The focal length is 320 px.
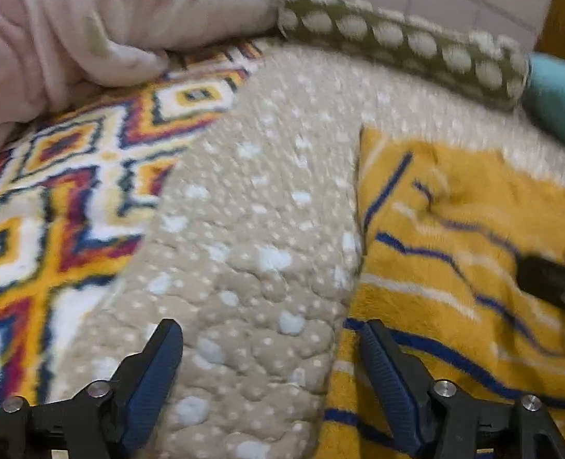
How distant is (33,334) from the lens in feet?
0.388

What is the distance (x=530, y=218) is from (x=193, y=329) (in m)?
0.245

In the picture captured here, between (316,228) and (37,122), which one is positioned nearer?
(316,228)

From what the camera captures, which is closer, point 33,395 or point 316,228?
point 33,395

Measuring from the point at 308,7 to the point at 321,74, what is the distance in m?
0.144

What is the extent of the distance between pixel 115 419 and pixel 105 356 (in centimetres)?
6.6

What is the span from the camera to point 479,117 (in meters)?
0.361

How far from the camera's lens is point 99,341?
11.9cm

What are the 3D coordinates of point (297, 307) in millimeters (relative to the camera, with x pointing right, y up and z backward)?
(7, -36, -146)

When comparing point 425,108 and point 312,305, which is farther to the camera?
point 425,108

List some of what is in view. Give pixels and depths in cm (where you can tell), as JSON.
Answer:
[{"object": "pink floral duvet", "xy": [42, 13]}, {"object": "patterned blanket", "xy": [16, 246], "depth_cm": 14.8}]

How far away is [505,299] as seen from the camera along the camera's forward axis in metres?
0.129

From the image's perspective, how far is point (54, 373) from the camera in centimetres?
10.8

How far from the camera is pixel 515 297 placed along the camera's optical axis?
12.9cm

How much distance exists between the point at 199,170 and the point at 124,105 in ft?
0.496

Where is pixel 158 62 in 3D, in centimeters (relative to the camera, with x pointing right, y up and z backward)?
(-14.3, 19.8, -31.9)

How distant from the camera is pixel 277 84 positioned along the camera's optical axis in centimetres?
32.4

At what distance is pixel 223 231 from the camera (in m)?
0.171
